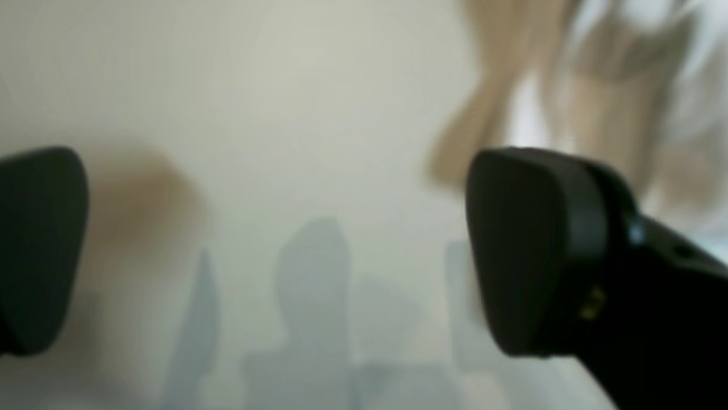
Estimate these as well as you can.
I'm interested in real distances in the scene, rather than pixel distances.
distance from point (49, 392) to point (306, 289) is roughly 12.9 centimetres
The z-distance from the camera to point (361, 223) is 20.8 centimetres.
In this image, the depth of point (503, 8) is roughly 21.5 centimetres.
The vector from point (345, 55) to point (110, 1) has a length of 11.1 centimetres.
Point (1, 18) is at a depth of 20.5 centimetres.
